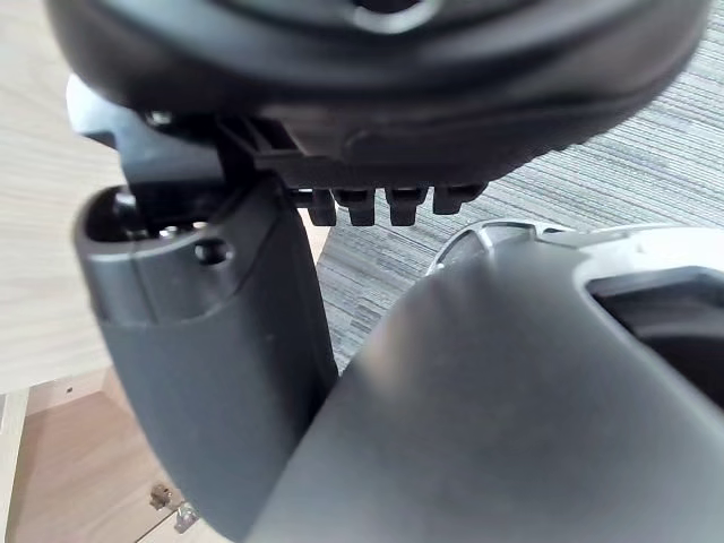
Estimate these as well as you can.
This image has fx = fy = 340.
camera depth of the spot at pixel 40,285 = 26.8 cm
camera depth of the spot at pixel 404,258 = 63.8 cm
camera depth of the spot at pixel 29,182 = 24.9 cm
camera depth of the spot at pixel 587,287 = 7.3 cm
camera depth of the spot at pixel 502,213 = 57.8 cm
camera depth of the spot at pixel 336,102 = 4.6 cm
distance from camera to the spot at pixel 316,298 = 7.5 cm
